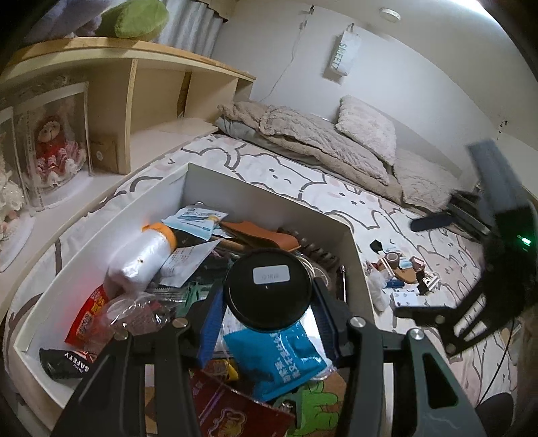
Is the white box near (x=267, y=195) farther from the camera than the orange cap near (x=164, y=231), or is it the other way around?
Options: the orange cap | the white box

the white box

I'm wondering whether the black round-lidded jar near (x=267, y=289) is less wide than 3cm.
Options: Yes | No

No

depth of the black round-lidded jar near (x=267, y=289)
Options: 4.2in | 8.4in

4.2in

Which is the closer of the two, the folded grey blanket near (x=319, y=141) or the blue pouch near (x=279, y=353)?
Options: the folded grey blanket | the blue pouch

the blue pouch

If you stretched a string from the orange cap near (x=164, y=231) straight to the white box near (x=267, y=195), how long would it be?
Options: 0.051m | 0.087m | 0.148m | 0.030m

0.148m

